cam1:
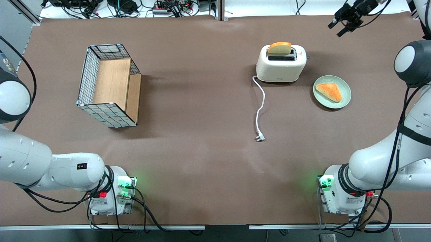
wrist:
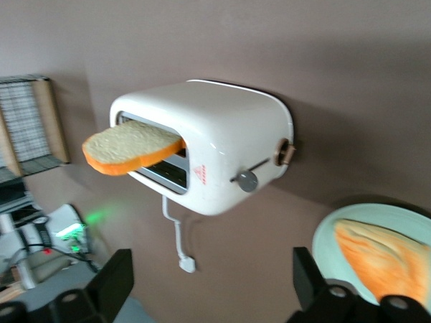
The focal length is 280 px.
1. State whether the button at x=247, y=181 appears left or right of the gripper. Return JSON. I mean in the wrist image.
{"answer": "right"}
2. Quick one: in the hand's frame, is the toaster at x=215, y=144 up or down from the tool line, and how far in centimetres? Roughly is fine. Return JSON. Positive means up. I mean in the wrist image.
{"up_cm": 4}
